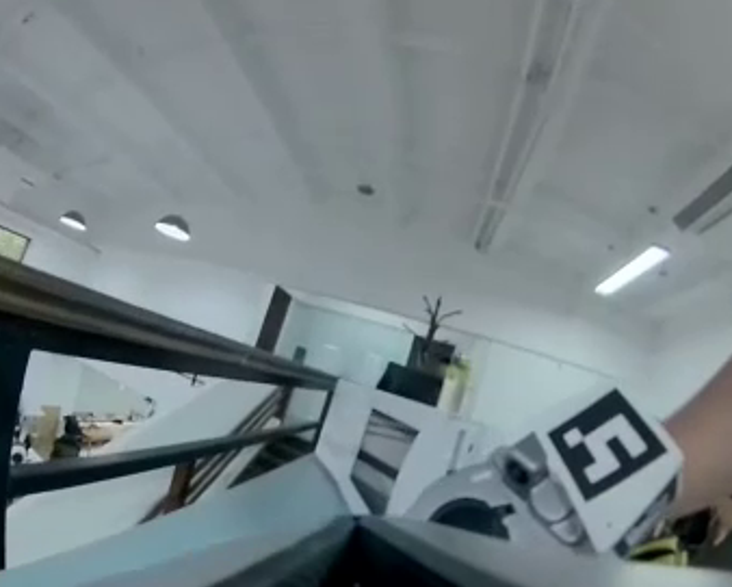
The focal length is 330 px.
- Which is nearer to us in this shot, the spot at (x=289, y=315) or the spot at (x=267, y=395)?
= spot at (x=267, y=395)
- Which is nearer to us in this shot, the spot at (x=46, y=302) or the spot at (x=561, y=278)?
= spot at (x=46, y=302)
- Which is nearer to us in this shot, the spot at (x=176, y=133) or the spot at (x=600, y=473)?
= spot at (x=600, y=473)
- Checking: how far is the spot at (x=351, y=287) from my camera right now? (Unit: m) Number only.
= 5.05
